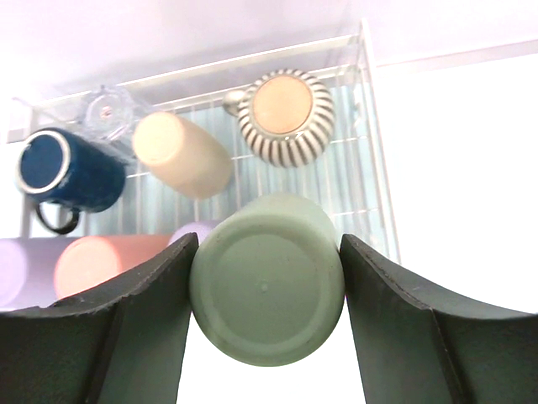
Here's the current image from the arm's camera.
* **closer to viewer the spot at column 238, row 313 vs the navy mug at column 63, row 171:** the spot at column 238, row 313
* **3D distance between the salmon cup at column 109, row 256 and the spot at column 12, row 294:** 9.5 cm
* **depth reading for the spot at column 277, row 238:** 11.9 cm
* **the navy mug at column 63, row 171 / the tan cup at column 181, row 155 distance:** 14.1 cm
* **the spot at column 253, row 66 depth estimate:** 38.5 cm
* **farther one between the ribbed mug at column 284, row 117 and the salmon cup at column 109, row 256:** the ribbed mug
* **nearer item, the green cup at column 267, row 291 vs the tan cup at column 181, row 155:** the green cup
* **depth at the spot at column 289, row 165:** 33.4 cm
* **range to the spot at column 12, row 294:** 27.4 cm
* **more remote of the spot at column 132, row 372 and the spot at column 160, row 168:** the spot at column 160, row 168
